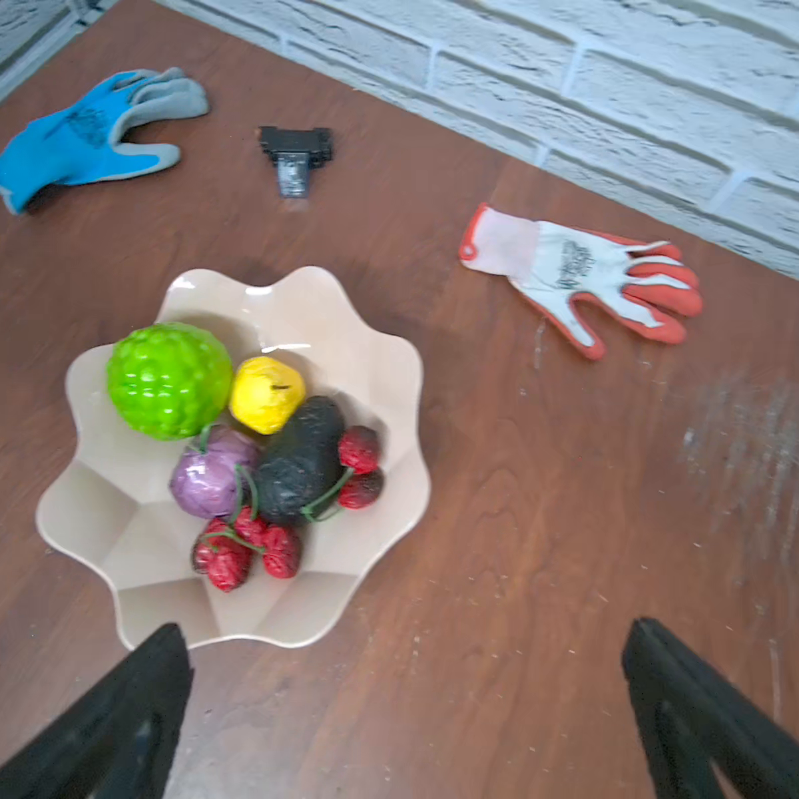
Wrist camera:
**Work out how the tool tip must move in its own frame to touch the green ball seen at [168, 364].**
0.149 m to the left, 0.028 m down, 0.203 m forward

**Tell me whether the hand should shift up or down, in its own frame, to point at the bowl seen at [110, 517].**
down

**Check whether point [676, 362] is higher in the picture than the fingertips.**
yes

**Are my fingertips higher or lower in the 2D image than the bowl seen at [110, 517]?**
lower

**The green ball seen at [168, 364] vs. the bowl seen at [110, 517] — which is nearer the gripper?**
green ball

